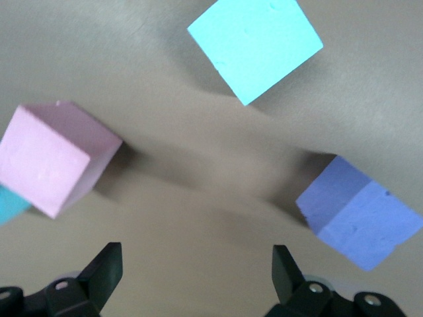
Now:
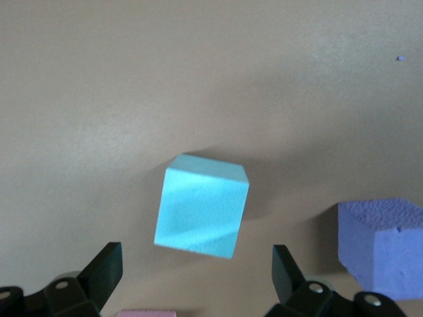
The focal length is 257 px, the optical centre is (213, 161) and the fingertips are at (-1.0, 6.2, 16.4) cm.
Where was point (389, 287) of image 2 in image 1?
[336, 233]
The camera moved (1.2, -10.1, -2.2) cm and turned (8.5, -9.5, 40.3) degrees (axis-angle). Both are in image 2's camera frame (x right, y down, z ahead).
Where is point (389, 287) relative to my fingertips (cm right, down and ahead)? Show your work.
Same point in image 1: (336, 233)
Lens distortion: small
Corrected for the turn = (336, 233) rotated by (-8.5, 9.5, -40.3) degrees = (430, 155)
Parallax in y = 155 - 287 = -132 px
Pixels from centre = 155 - 161 = -6 px
Depth = (focal length * move down - pixels from centre * move ahead) / parallax = (257 * (-10.1) - (-6) * (-2.2)) / (-132) = (-2595.7 - 13.2) / (-132) = -2608.9 / (-132) = 19.8 cm
Right of the camera ~ 13.7 cm
Down from the camera ~ 9.9 cm
Offset = (right, down, depth) - fingertips = (13.7, 9.9, 19.8) - (-1.0, 6.2, 16.4) = (14.7, 3.7, 3.4) cm
Between the fingers? no
